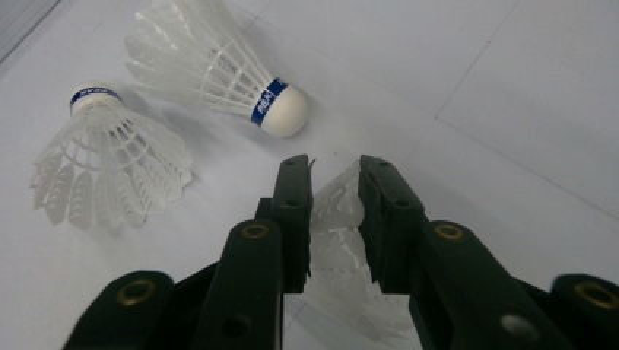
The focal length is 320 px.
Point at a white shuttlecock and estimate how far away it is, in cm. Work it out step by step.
Position in the image: (113, 164)
Edges: (80, 228), (142, 116)
Span in pixels = √((142 - 80)² + (228 - 116)²) = 128 px
Actual span ≈ 7.0 cm
Depth = focal length · actual span / span in pixels = 320 · 7.0 / 128 = 17.5 cm
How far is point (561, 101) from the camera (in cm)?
15.1
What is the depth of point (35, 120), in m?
0.194
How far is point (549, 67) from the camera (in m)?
0.156
